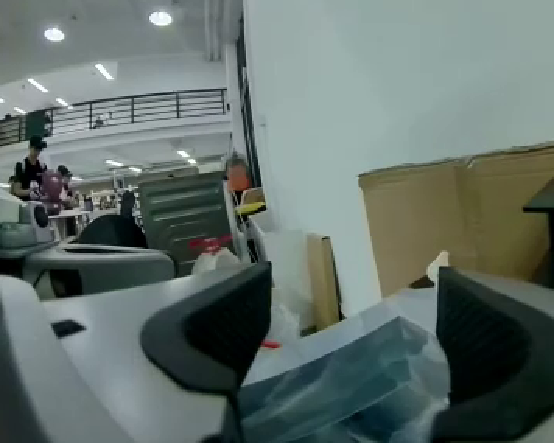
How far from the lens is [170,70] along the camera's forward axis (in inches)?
223.97

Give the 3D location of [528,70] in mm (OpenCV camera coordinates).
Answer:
(284, -163, 130)

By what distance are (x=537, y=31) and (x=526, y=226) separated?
24.3 centimetres

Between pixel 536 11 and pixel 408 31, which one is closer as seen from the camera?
pixel 536 11

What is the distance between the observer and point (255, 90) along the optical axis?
6.234 feet

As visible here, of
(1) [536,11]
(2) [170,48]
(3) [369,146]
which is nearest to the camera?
(1) [536,11]

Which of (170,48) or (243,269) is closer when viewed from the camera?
(243,269)

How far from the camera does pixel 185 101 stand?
5980 mm

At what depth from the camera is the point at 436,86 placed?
27.3 centimetres

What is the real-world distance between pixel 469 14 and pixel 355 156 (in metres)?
0.432

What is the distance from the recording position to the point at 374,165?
507 mm

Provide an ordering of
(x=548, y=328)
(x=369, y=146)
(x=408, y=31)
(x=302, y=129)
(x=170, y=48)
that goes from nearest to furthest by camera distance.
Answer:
(x=548, y=328), (x=408, y=31), (x=369, y=146), (x=302, y=129), (x=170, y=48)

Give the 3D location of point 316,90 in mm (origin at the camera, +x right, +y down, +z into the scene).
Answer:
(118, -447, 726)

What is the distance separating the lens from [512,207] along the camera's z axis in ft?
0.634

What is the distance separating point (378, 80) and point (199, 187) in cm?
115.3

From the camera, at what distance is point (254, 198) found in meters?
2.626

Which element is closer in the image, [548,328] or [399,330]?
[548,328]

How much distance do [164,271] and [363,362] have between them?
0.901 ft

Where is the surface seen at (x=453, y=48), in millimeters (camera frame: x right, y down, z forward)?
(250, -250, 217)

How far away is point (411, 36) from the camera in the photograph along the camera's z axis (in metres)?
0.283

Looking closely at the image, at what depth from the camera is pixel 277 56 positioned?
3.632 ft

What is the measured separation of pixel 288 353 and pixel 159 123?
22.971 feet

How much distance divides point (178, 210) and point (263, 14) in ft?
4.587
